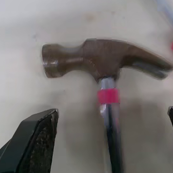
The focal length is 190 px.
Depth order question: does pixel column 105, row 27 come after the hammer at pixel column 101, row 59 going away from the camera? Answer yes or no. Answer: Yes
Checking: how far is pixel column 90, row 36 from my camera right now in meters? Leave out the unit. Answer: 0.130
Pixel column 150, row 52 is how far from the camera in meters? Leave out the unit. Answer: 0.106
How distant is the hammer at pixel column 101, row 59 from pixel column 150, row 52 in meters? Leave out the unit. Answer: 0.029
Distance of pixel column 58, row 115 from the lens in meters? Leave out the unit. Answer: 0.109
